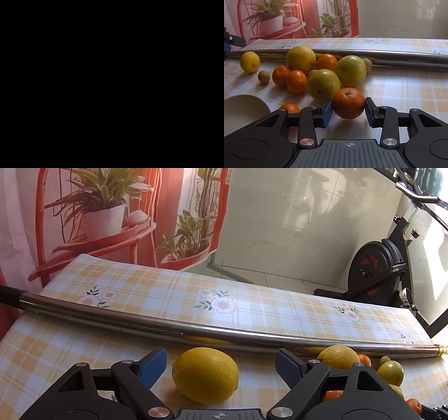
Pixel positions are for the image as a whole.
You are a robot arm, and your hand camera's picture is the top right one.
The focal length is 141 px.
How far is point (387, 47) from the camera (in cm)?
32.6
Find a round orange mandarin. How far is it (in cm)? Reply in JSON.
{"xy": [349, 103], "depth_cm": 12.4}
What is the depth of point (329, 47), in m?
0.37
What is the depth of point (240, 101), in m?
0.18
